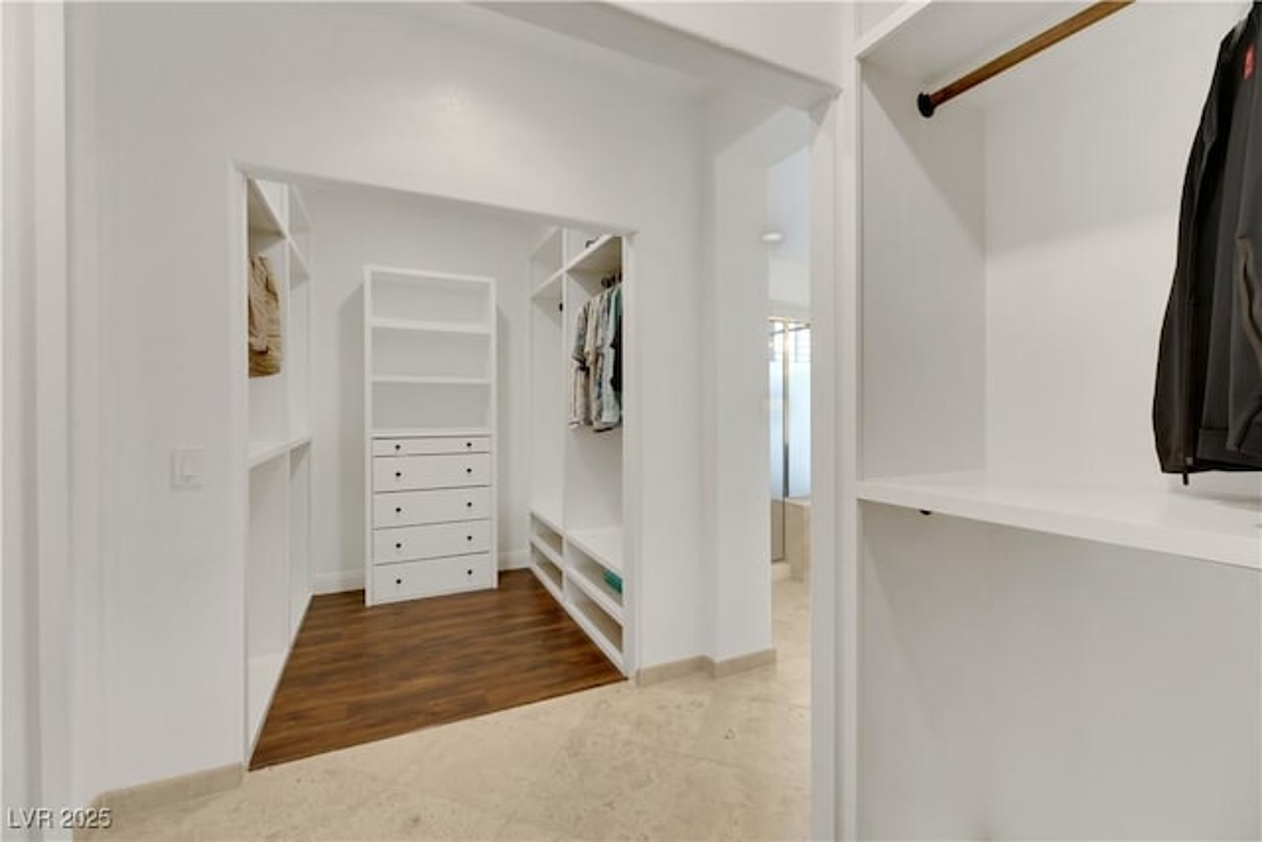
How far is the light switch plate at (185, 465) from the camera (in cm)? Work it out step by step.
Edges: (187, 446), (187, 489)
Actual size ≈ 13.0 cm
Apparent size = 489 - 446 = 43 px
Focal length ≈ 530 px
Depth = focal length × actual size / apparent size = 530 × 13.0 / 43 = 160.2 cm
